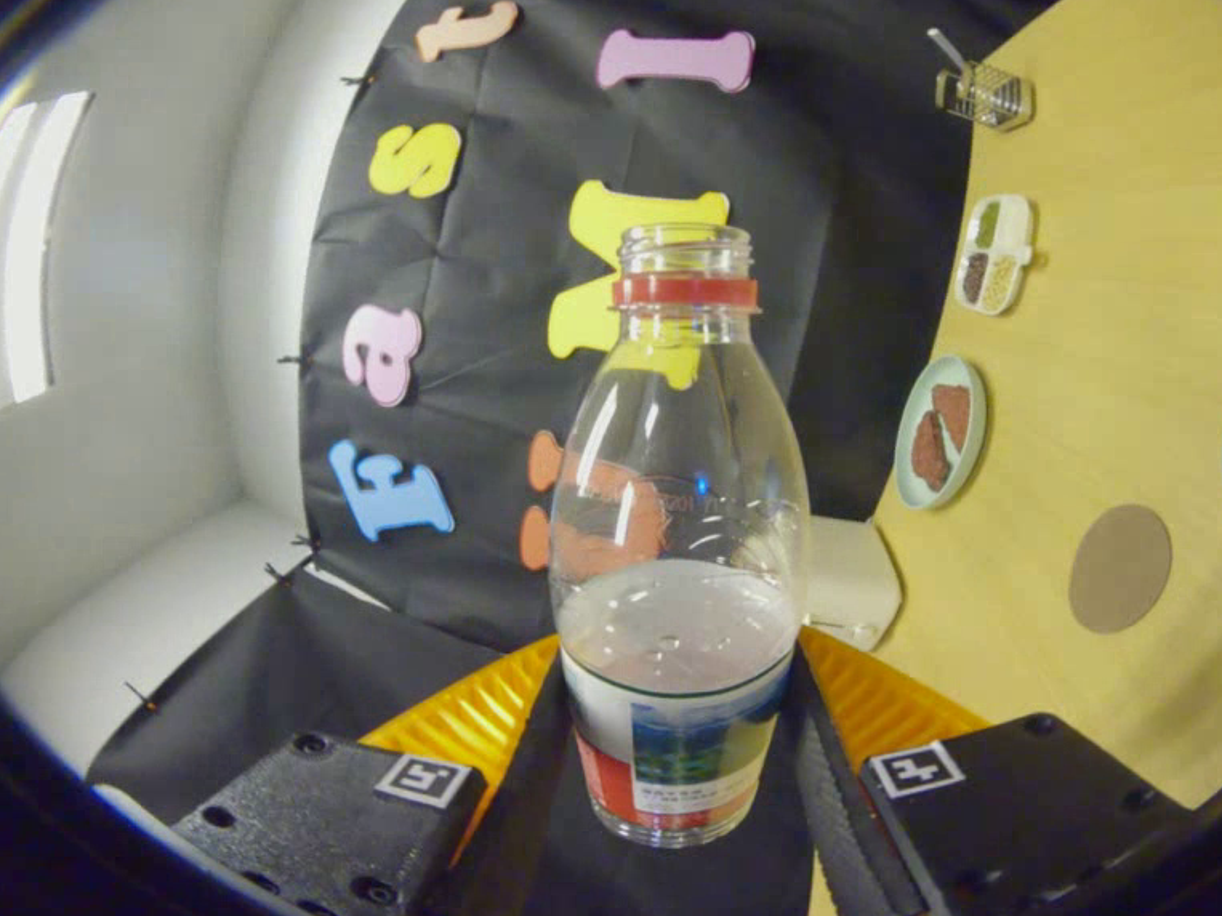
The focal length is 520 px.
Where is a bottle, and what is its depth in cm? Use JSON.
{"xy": [678, 534], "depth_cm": 9.8}
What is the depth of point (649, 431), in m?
0.100
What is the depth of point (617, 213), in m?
0.778
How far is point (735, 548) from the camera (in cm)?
10.0
